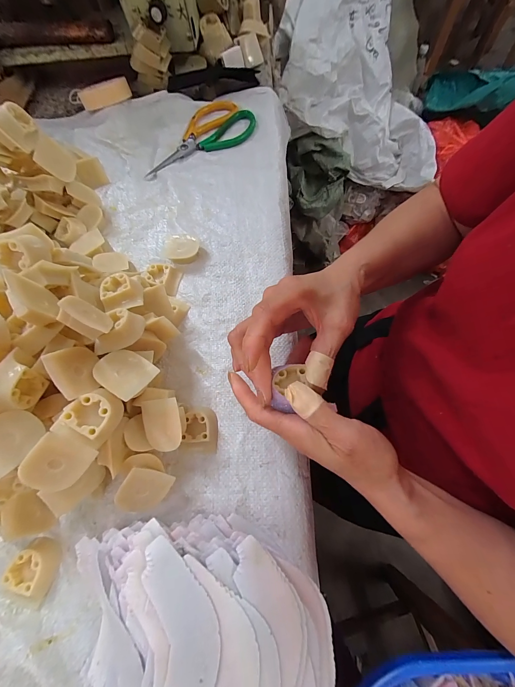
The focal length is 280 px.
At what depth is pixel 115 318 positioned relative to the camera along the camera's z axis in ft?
0.856

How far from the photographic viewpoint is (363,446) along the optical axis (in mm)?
187

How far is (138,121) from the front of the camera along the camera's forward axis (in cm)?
47.2

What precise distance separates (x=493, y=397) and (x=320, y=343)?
12.3 cm

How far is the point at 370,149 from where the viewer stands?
0.932 metres

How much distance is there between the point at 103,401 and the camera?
221mm

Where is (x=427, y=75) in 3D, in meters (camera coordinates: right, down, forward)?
(0.831, -1.309, 1.374)

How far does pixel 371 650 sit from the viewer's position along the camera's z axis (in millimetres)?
763

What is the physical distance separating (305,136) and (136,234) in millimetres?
732

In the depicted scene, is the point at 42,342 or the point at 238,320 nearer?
the point at 42,342

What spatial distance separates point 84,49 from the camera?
485 mm

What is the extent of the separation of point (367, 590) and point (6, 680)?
2.805ft

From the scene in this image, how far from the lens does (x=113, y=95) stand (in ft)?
1.542

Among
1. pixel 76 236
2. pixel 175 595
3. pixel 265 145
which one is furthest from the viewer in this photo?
pixel 265 145

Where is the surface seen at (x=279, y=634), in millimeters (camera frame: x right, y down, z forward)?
(14, 194, 188)

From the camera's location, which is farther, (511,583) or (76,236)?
(76,236)

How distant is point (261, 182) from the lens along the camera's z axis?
0.415 metres

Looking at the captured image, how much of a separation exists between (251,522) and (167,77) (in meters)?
0.682

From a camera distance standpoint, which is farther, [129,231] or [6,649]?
[129,231]

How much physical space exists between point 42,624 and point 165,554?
6.53 inches

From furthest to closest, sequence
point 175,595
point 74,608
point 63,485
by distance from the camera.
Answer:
1. point 74,608
2. point 63,485
3. point 175,595

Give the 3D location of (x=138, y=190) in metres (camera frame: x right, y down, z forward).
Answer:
(-0.178, -0.228, 0.421)

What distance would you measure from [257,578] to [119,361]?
0.197 meters
